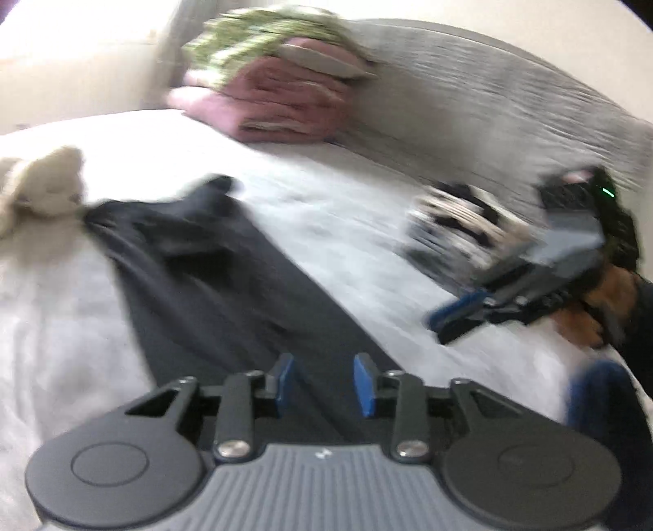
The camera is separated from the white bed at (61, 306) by 218 mm.
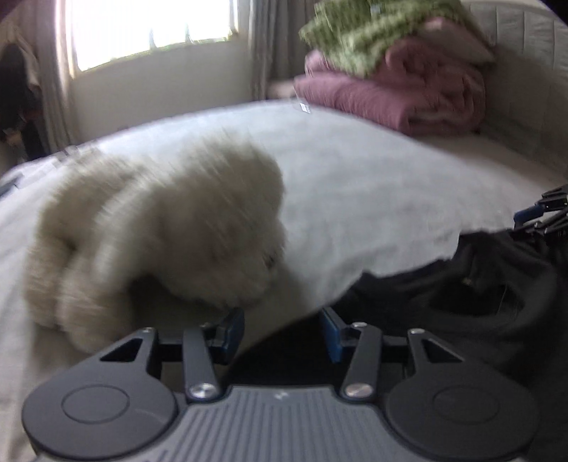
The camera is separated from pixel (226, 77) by 1812 mm.
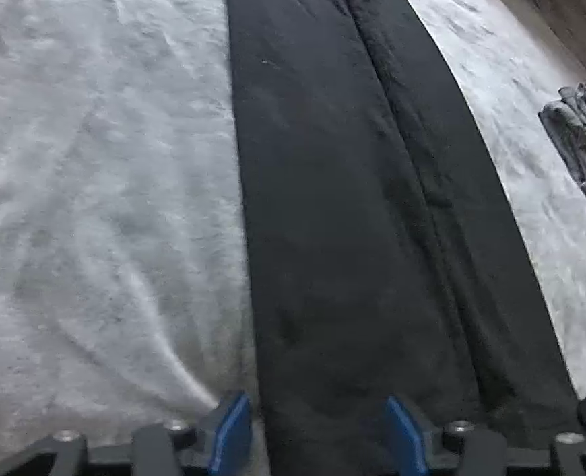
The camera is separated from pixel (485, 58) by 553 mm.
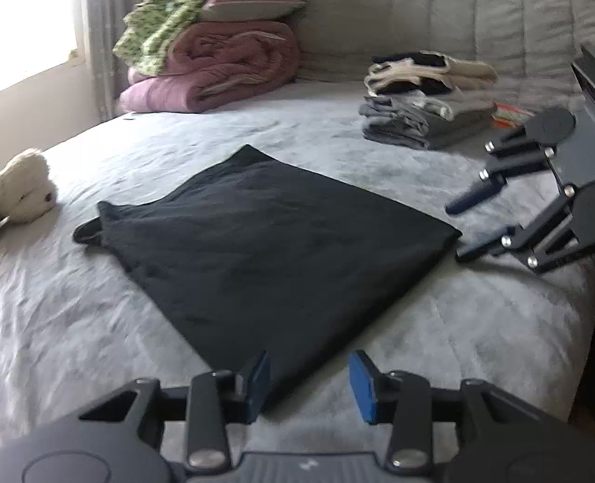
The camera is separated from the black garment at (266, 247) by 276 mm.
